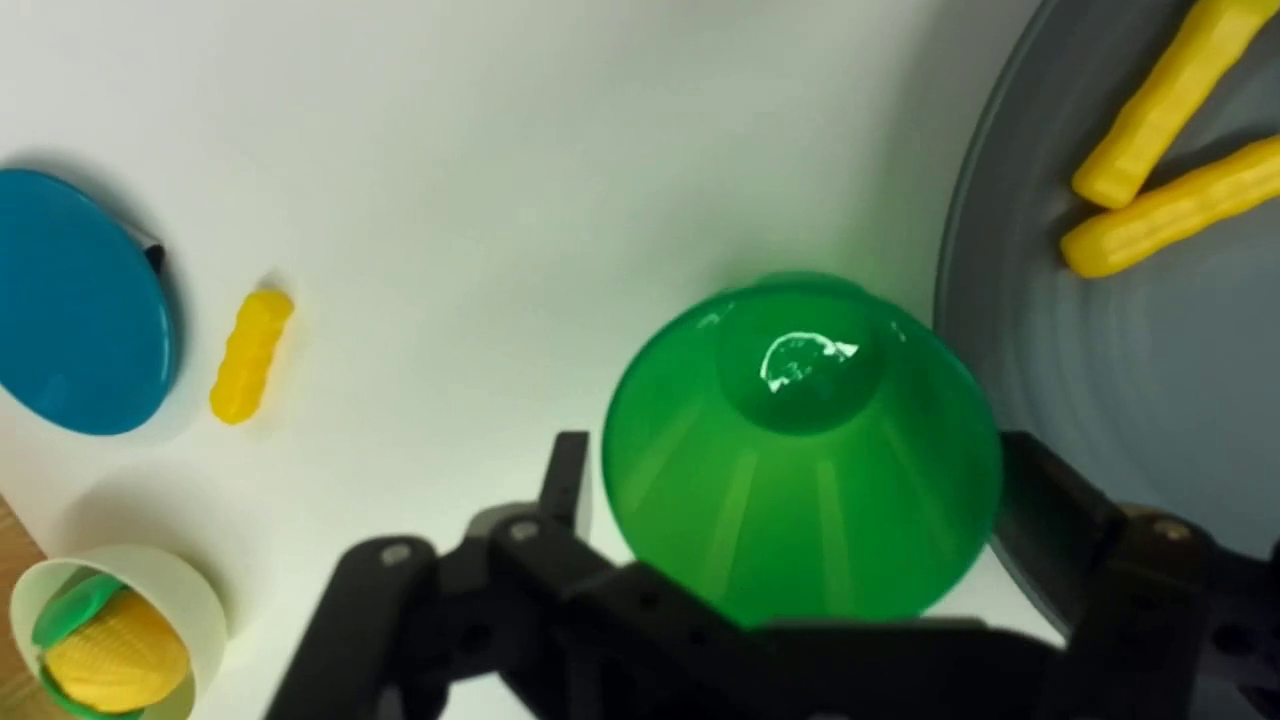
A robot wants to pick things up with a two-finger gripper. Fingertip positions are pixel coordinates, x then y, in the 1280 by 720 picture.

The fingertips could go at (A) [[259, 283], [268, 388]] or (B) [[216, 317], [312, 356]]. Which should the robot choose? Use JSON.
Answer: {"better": "B", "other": "finger_hits_object"}

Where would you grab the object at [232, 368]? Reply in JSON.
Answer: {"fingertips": [[214, 330], [300, 380]]}

